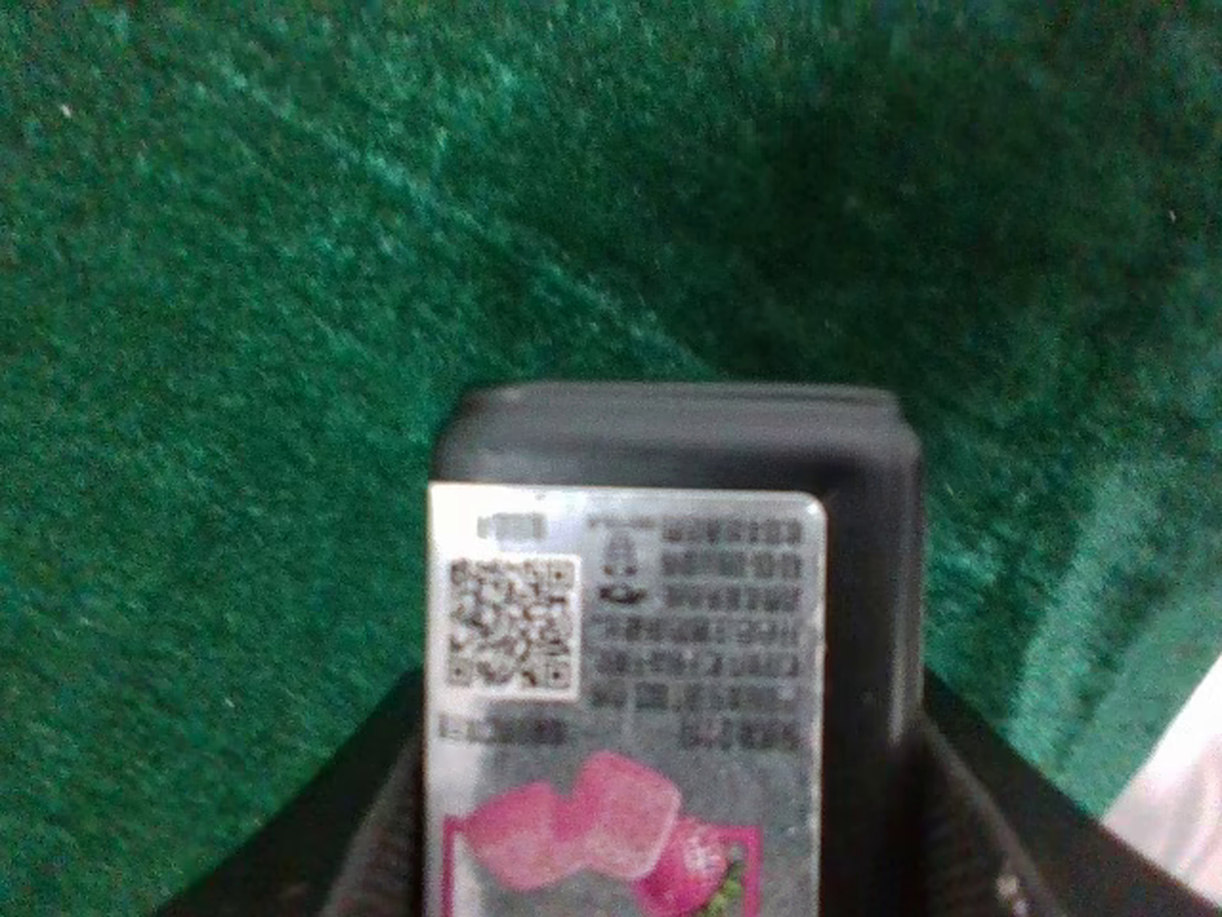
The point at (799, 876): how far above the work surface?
roughly 0.138 metres
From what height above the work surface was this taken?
roughly 0.218 metres
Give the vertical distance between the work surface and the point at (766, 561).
roughly 0.134 metres
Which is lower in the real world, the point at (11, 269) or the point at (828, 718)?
the point at (11, 269)
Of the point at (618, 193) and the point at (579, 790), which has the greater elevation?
the point at (579, 790)
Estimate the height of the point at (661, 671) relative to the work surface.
roughly 0.134 metres
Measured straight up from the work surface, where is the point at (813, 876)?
roughly 0.138 metres
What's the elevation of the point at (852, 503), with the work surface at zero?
roughly 0.134 metres
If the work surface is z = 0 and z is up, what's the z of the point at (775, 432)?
roughly 0.131 metres
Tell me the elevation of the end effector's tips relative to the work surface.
roughly 0.103 metres
